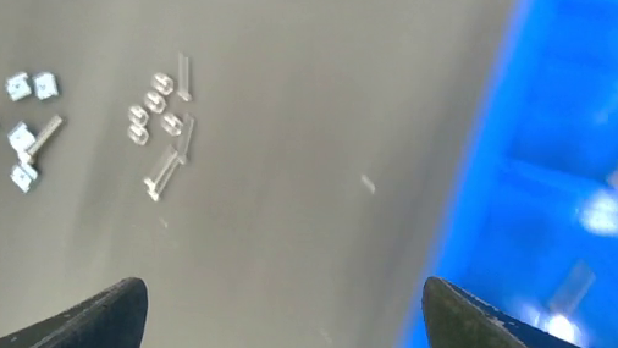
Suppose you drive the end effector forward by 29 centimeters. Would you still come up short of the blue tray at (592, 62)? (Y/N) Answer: N
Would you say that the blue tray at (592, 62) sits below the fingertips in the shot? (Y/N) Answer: N
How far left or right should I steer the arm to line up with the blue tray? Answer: right: 17.6 centimeters
